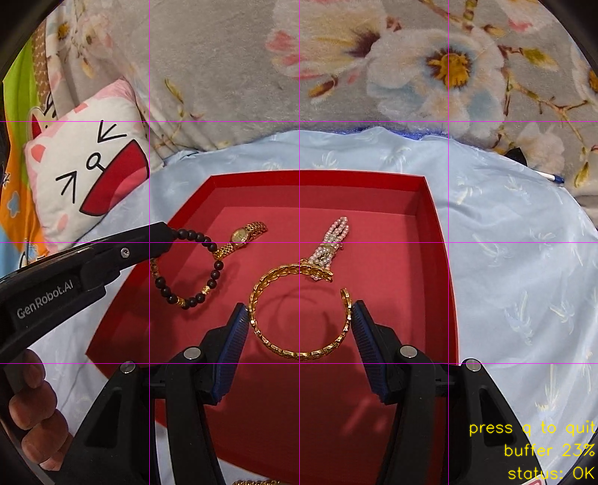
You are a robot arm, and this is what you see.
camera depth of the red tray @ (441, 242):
5 in
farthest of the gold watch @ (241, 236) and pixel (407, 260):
The gold watch @ (241, 236)
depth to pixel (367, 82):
10 in
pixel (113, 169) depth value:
13 in
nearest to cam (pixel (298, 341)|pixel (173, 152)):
Pixel (298, 341)
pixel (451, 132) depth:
11 in
